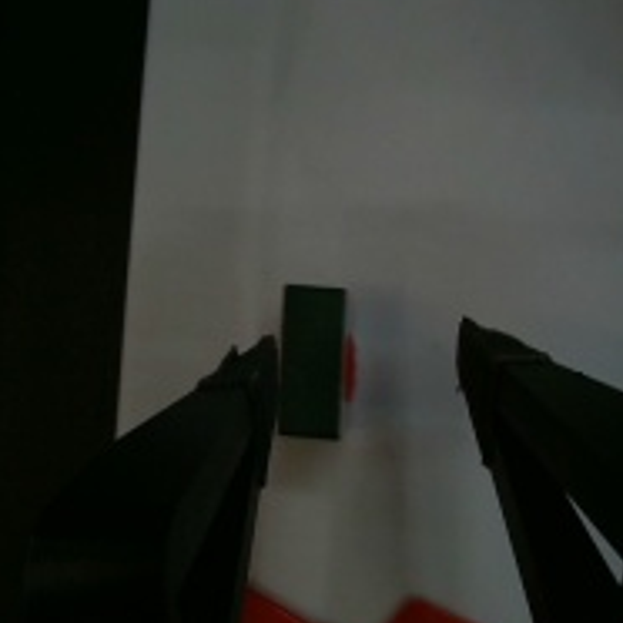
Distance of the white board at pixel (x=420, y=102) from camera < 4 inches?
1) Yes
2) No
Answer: 2
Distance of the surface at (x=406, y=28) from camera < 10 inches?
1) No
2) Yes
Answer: 2
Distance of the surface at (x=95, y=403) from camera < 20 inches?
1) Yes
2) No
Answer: 1
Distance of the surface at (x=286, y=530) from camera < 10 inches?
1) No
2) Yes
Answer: 2
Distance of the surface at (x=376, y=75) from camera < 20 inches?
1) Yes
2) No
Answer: 1
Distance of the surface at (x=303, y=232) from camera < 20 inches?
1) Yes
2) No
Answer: 1
